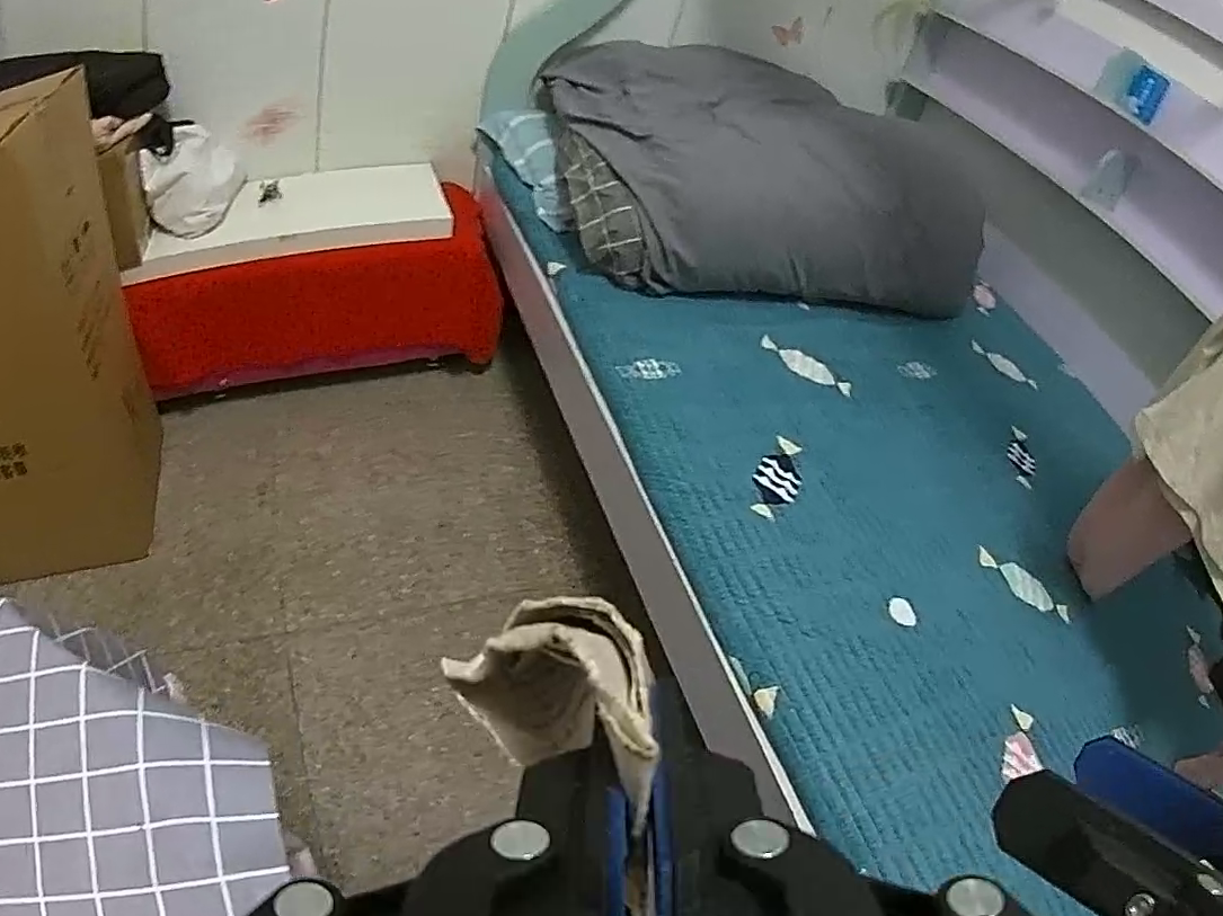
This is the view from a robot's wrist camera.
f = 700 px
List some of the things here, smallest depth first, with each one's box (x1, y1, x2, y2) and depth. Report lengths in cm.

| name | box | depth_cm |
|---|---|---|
| blue box | [1123, 64, 1170, 126] | 93.5 |
| cardboard box | [98, 136, 152, 272] | 93.8 |
| white plastic bag | [140, 124, 246, 237] | 103.1 |
| gray pillow | [542, 41, 984, 318] | 104.8 |
| gray checkered cloth | [555, 122, 665, 290] | 105.5 |
| red cloth | [123, 184, 504, 399] | 122.0 |
| plaid pillow | [479, 110, 575, 232] | 130.9 |

